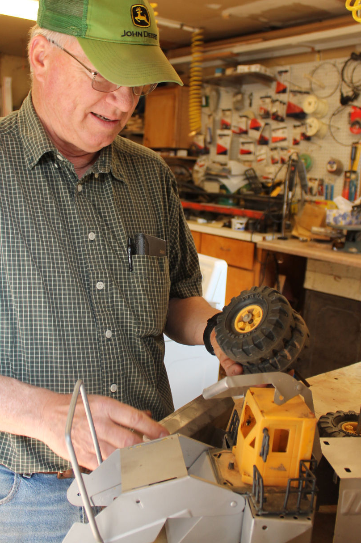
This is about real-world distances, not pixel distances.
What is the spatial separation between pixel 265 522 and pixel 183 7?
448 cm

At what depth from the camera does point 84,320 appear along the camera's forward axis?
3.54ft

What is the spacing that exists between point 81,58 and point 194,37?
4.30 m

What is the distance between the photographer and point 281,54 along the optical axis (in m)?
4.83

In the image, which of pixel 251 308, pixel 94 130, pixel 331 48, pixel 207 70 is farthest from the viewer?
pixel 207 70

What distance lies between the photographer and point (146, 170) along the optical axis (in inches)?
53.1

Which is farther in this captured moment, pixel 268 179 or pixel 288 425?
pixel 268 179

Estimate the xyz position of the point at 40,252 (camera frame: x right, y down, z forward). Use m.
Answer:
(-0.31, -0.04, 1.06)

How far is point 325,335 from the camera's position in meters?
3.56

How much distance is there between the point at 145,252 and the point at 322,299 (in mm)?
2648

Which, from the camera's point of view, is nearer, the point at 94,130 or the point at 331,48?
the point at 94,130

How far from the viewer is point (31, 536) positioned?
1051 mm

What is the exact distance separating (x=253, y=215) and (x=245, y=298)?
3285 millimetres

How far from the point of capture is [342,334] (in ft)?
11.4

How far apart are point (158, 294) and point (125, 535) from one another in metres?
0.61

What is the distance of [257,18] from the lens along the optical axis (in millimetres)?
4494

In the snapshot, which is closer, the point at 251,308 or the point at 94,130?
the point at 251,308

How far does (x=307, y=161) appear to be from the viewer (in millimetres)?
4665

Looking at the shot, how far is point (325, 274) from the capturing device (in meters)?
3.59

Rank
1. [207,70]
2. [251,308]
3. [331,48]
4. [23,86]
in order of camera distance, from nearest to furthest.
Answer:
1. [251,308]
2. [331,48]
3. [207,70]
4. [23,86]

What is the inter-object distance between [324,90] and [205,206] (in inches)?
62.1

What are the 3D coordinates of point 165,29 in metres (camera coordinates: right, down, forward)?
(-0.16, -2.60, 5.05)

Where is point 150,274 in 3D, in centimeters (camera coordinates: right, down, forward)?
(-8, 1, 122)
